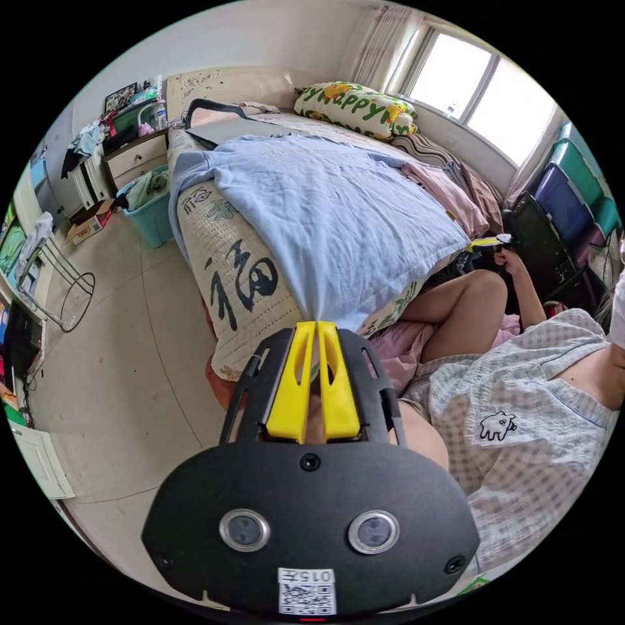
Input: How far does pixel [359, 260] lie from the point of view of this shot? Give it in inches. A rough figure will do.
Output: Approximately 8 inches.
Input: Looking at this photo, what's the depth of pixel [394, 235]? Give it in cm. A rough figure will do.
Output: It's 25 centimeters away.
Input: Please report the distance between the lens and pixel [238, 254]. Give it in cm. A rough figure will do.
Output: It's about 20 centimeters away.
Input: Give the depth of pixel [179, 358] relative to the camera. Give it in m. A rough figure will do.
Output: I'd say 0.54 meters.
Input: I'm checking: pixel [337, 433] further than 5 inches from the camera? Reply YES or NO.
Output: NO
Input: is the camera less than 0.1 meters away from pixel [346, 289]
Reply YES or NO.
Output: NO
